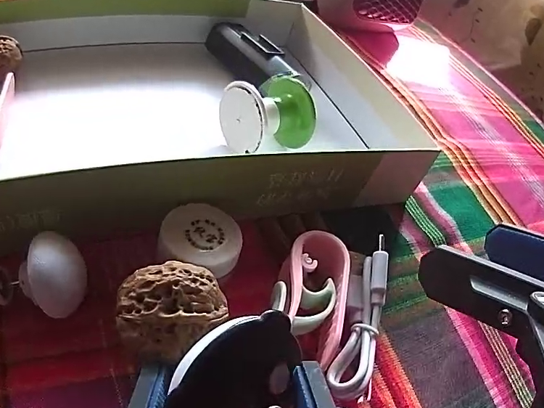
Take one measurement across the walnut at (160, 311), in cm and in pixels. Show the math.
Actual span: about 3.1 cm
Edges: (123, 343), (209, 271)
Apparent span = sqrt((209 - 123)^2 + (343 - 271)^2) = 112 px
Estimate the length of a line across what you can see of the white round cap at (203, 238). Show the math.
Actual span: about 2.6 cm
Edges: (161, 224), (240, 250)
Apparent span = sqrt((240 - 161)^2 + (250 - 224)^2) = 83 px
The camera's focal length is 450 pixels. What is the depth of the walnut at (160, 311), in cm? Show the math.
Depth = focal length * actual span / apparent span = 450 * 3.1 / 112 = 12.5 cm
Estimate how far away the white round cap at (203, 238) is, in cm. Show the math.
Depth = focal length * actual span / apparent span = 450 * 2.6 / 83 = 14.1 cm
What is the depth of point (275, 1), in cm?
24.3
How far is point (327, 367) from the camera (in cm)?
13.8
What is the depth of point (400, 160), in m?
0.174
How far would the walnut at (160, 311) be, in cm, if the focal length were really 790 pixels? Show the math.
Depth = focal length * actual span / apparent span = 790 * 3.1 / 112 = 21.9 cm
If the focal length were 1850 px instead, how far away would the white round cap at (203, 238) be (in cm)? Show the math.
Depth = focal length * actual span / apparent span = 1850 * 2.6 / 83 = 58.0 cm
